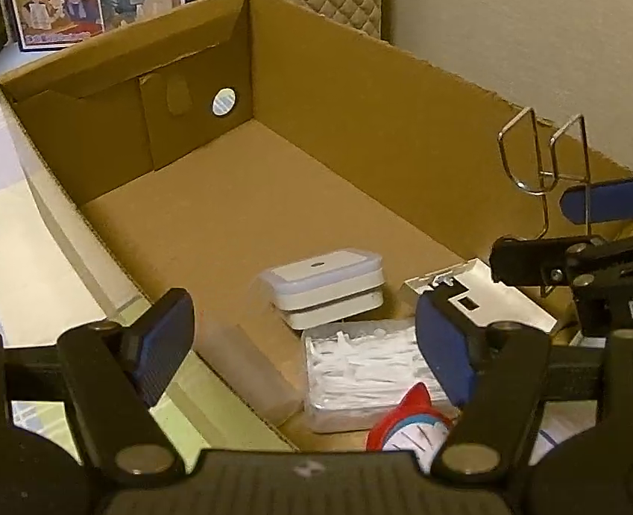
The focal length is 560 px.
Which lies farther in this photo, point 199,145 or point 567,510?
point 199,145

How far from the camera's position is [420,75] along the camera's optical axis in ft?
1.051

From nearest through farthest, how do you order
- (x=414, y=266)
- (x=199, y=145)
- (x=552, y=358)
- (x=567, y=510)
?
(x=567, y=510), (x=552, y=358), (x=414, y=266), (x=199, y=145)

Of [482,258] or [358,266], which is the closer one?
[358,266]

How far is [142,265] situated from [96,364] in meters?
0.294

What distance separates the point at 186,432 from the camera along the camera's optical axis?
292 mm

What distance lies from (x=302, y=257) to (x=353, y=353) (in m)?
0.102

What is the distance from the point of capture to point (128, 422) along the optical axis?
2.84 inches

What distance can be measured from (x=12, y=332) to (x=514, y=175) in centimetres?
33.1

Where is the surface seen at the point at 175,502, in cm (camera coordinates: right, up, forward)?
(-1.6, -2.8, 5.8)

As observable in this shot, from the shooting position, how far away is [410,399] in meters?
0.278

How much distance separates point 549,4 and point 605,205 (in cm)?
62.0

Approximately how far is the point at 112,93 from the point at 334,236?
18.9cm

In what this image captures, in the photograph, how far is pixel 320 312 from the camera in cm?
30.6

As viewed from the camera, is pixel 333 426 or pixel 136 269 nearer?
pixel 333 426

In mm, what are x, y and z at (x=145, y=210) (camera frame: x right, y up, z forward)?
(-128, 33, 404)

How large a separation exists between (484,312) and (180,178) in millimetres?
253

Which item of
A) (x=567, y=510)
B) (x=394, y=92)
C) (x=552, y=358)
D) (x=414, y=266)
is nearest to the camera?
(x=567, y=510)

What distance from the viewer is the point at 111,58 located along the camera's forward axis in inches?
13.61

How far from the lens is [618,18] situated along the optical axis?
635 millimetres

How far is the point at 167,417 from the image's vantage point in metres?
0.299

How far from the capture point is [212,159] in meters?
0.446

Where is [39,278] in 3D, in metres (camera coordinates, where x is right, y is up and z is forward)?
(-0.193, -0.021, 0.359)
